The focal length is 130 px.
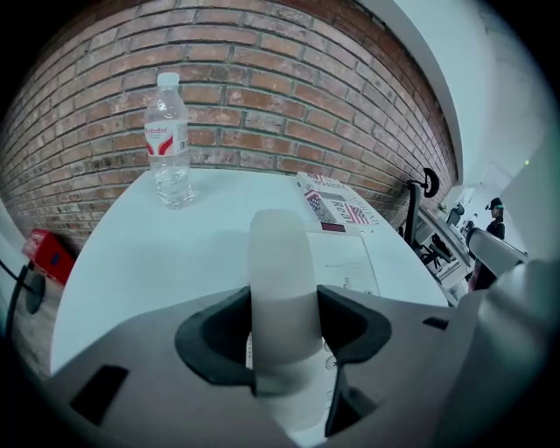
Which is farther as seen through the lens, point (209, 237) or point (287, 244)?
point (209, 237)

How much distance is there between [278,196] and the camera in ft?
1.132

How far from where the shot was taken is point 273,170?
1.469 ft

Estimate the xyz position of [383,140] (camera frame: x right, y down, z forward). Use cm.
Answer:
(46.7, -37.9, 45.3)

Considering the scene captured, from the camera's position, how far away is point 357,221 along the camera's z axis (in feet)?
0.915

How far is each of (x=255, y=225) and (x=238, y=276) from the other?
0.338 ft

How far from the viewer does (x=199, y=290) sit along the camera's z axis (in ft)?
0.469

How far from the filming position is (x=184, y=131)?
0.155m

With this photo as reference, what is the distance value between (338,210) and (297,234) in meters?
0.233

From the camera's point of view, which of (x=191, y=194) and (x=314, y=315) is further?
(x=191, y=194)

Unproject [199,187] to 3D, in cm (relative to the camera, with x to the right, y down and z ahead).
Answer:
(-20.1, -9.0, 29.4)

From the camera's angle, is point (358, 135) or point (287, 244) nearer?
point (287, 244)

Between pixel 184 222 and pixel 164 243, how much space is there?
2.09 inches

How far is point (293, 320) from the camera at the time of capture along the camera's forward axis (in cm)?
7.2

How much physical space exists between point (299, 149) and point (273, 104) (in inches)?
6.55

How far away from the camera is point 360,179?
0.586 metres

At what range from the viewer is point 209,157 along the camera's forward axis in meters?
0.358

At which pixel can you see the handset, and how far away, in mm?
(280, 263), 87 mm
